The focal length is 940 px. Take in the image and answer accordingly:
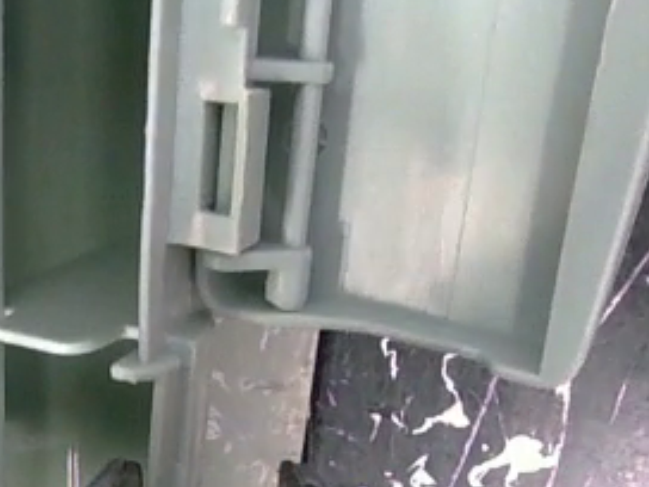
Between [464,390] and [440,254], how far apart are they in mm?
105

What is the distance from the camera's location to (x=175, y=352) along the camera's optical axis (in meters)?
0.129

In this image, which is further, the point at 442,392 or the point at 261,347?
the point at 442,392

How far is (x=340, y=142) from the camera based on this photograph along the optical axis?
13.4cm

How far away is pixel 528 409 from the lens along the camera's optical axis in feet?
0.736

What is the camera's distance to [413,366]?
23.3 centimetres

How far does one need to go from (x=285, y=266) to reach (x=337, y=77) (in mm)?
27

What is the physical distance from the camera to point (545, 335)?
0.123 meters

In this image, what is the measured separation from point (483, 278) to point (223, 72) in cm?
4.4

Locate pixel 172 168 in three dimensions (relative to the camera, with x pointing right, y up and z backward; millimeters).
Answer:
(-20, 10, -123)

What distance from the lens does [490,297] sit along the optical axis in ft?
0.426

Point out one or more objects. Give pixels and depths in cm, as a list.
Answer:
- box wall [168, 263]: 12.6 cm

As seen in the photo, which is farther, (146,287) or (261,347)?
(261,347)

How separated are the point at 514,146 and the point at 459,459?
0.409ft

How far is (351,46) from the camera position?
0.132 meters

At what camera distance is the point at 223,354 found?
0.142 metres

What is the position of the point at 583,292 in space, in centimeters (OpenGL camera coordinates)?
(3.2, -0.6, -12.0)

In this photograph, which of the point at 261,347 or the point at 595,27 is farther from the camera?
the point at 261,347
